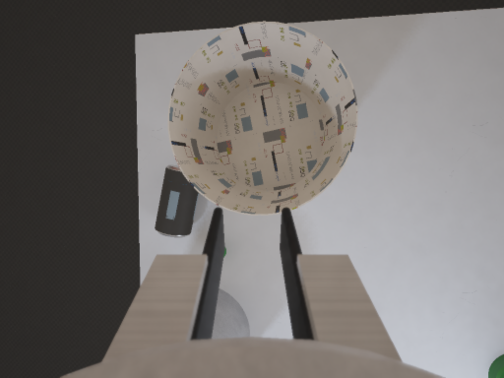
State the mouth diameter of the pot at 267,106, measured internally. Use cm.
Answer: 23.2
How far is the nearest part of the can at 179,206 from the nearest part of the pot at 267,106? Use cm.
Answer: 3.4
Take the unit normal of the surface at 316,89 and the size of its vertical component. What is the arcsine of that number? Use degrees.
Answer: 7
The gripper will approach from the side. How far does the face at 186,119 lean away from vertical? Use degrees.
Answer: 7
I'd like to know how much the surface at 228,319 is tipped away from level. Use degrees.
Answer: 88
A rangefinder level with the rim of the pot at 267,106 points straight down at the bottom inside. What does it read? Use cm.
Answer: 15.9
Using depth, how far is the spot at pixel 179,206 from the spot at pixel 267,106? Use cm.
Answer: 23.6
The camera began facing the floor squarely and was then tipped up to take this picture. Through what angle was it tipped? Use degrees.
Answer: 9
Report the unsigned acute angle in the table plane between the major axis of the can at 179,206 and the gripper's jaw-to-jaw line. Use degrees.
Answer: 78
